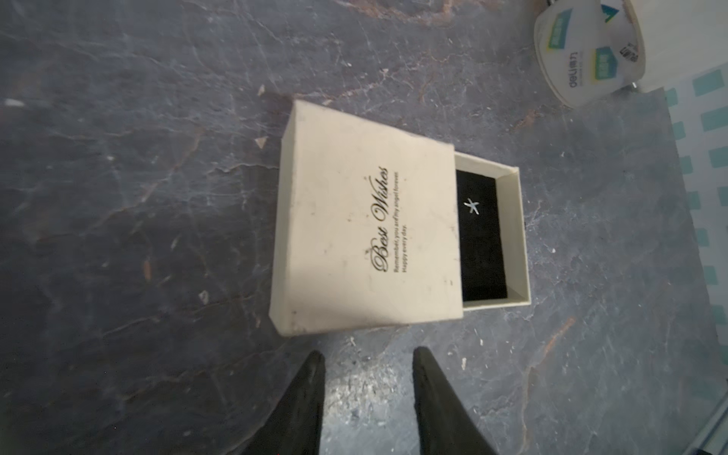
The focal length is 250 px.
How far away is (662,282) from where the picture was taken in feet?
1.05

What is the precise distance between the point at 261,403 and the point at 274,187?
8.7 cm

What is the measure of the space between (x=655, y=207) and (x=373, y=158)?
0.46 meters

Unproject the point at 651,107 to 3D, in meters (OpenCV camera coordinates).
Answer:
(0.442, -0.165, 0.394)

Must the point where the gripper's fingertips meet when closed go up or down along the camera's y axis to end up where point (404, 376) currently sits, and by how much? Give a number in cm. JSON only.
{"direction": "down", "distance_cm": 2.8}

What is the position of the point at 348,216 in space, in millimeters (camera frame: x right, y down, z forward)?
(-7, -2, 97)

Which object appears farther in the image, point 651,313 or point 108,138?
point 651,313

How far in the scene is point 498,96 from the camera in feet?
0.70

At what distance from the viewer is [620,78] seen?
0.753ft

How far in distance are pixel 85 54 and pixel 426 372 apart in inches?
6.38

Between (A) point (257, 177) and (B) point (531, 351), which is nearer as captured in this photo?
(A) point (257, 177)

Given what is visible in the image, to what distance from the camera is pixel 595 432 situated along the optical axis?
21.0 cm

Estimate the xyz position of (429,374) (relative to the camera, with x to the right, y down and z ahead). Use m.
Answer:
(0.019, 0.044, 0.078)

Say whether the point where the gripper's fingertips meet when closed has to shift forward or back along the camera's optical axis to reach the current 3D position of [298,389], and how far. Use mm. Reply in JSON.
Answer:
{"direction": "back", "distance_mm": 22}

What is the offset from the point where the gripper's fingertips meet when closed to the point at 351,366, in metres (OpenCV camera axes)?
(-0.008, 0.017, 0.030)

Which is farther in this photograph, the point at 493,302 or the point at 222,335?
the point at 493,302

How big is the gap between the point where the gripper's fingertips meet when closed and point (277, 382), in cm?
4.4

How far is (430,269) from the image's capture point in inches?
4.36

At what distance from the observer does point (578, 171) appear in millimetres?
258

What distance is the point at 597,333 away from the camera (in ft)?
0.76

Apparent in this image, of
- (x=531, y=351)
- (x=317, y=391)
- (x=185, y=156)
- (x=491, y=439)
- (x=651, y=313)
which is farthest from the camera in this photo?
(x=651, y=313)

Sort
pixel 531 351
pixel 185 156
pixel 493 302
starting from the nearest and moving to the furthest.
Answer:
pixel 185 156
pixel 493 302
pixel 531 351

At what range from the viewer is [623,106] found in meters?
0.34

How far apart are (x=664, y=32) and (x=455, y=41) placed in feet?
0.98

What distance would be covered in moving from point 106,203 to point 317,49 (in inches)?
4.61

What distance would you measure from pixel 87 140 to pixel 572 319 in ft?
1.05

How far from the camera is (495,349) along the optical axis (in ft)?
0.56
